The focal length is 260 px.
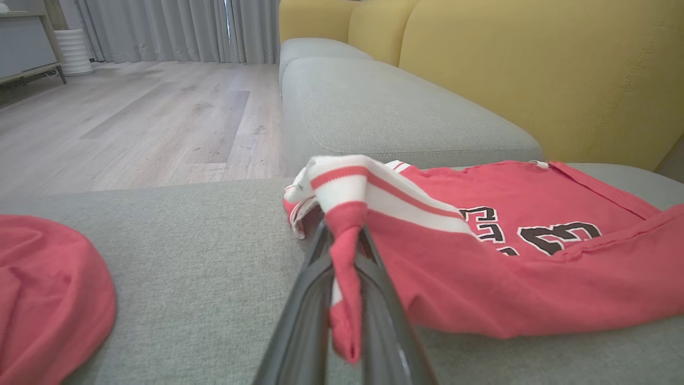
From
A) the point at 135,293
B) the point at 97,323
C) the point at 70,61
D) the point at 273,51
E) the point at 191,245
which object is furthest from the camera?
the point at 273,51

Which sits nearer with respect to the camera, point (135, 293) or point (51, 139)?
point (135, 293)

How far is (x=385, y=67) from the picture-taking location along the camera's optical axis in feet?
3.803

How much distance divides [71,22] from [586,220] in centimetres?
393.7

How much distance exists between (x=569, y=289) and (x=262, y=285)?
19.7cm

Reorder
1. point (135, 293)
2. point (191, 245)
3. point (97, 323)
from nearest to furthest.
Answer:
1. point (97, 323)
2. point (135, 293)
3. point (191, 245)

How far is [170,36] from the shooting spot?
2736 mm

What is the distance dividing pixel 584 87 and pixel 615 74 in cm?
5.5

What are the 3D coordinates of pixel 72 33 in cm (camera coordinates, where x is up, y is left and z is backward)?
(140.0, 221.7, -198.7)

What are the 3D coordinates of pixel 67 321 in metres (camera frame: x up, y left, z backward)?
(-0.058, 0.134, -0.120)

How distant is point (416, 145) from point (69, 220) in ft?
1.618

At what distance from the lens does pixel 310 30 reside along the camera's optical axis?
225.5cm

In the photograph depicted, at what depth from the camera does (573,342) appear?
5.96 inches

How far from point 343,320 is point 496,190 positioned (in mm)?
286

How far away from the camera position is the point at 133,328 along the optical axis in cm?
14.4

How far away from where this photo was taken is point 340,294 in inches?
2.88

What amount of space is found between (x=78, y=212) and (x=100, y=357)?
0.599 ft

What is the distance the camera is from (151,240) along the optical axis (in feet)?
0.670

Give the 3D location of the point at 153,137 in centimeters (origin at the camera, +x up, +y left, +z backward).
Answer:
(32.1, 90.6, -122.9)

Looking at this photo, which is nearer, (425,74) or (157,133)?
(425,74)

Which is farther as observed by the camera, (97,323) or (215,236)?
(215,236)

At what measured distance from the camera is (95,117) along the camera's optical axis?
1379mm

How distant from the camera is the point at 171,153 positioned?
1102 mm
